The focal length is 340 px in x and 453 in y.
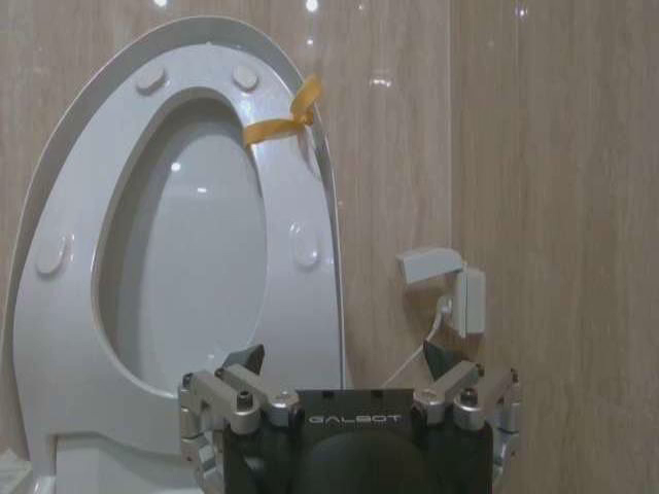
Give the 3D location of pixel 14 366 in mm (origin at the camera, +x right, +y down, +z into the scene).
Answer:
(-362, 103, 372)

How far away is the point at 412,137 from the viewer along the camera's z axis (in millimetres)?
726

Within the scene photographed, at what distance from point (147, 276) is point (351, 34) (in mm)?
564

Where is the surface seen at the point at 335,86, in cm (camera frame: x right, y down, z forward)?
(0.3, -26.3, 73.0)

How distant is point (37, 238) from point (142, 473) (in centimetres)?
24.7

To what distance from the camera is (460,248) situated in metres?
0.685

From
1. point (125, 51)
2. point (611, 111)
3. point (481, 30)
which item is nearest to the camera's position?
point (611, 111)

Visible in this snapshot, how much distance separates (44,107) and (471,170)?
890 mm

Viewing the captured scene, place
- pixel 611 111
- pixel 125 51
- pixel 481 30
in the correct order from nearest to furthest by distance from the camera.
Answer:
1. pixel 611 111
2. pixel 125 51
3. pixel 481 30

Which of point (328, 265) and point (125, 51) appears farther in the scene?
point (125, 51)

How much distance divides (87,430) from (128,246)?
17.2cm

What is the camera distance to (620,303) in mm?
332

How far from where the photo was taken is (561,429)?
1.314 feet

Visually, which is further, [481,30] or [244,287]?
[481,30]

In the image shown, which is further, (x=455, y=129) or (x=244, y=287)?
(x=455, y=129)

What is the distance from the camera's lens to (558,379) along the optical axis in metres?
0.410

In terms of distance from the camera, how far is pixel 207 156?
1.558 feet

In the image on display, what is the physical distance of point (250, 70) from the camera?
454mm

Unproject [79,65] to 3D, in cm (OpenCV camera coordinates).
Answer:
(-54.5, -29.0, 70.7)

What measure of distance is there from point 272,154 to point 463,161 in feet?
1.469

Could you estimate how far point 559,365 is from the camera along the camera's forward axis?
16.10 inches

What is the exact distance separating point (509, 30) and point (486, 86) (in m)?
0.081

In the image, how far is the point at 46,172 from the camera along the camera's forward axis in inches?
16.72
